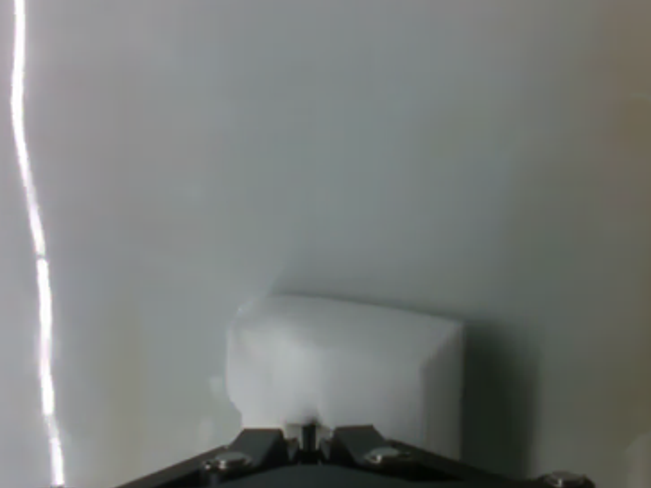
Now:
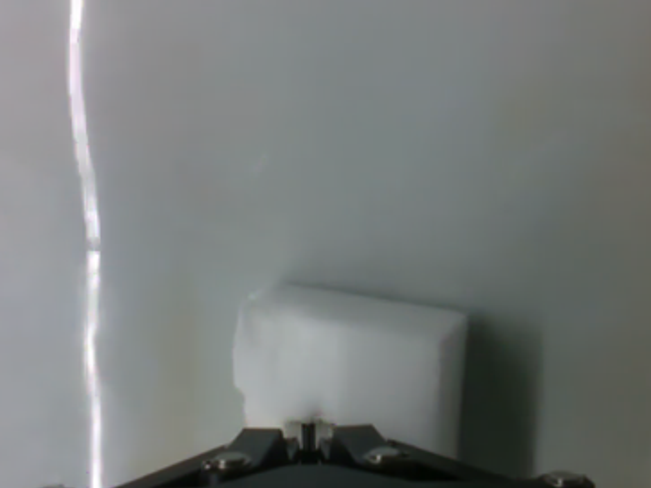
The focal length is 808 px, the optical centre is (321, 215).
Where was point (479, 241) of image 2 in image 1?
[430, 254]
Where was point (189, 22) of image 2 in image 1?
[131, 37]
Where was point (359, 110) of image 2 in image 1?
[305, 123]
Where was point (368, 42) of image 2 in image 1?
[312, 54]
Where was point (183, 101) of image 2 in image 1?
[129, 117]
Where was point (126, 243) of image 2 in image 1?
[77, 262]
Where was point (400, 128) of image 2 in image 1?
[347, 141]
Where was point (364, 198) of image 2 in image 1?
[314, 212]
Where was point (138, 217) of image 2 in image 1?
[89, 236]
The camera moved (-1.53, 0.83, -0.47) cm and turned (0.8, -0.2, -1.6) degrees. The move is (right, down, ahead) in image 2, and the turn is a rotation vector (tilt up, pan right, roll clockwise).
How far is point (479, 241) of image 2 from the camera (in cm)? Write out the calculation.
Match in image 1: (430, 254)
Lens distortion: small
With the camera's turn undone = (430, 254) rotated by (-0.8, 0.2, 1.6) degrees = (432, 268)
Shift in x = 432 - 479 = -47 px
Pixels from centre = 432 - 321 = 111 px
Depth = (focal length × move right - pixels from centre × move ahead) / shift = (808 × (-1.53) - 111 × (-0.47)) / (-47) = (-1236.24 - (-52.17)) / (-47) = -1184.07 / (-47) = 25.2 cm
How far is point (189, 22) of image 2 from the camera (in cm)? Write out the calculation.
Match in image 1: (131, 37)
Lens distortion: small
With the camera's turn undone = (131, 37) rotated by (-0.8, 0.2, 1.6) degrees = (139, 44)
Shift in x = 139 - 189 = -50 px
Pixels from centre = 139 - 321 = -182 px
Depth = (focal length × move right - pixels from centre × move ahead) / shift = (808 × (-1.53) - (-182) × (-0.47)) / (-50) = (-1236.24 - 85.54) / (-50) = -1321.78 / (-50) = 26.4 cm
